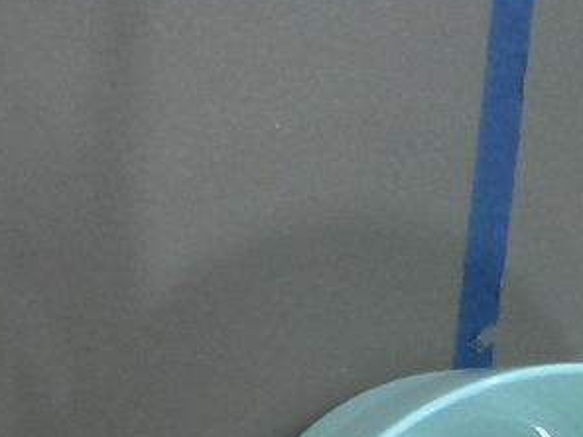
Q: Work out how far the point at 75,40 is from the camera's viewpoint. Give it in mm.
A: About 173 mm.
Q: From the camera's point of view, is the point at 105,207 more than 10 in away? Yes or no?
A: No.
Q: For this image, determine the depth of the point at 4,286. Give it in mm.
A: About 171 mm.
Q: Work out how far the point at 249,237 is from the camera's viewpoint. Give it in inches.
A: About 7.4 in.
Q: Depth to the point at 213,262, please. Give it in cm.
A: About 18.5 cm.
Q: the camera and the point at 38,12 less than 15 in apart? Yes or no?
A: Yes.
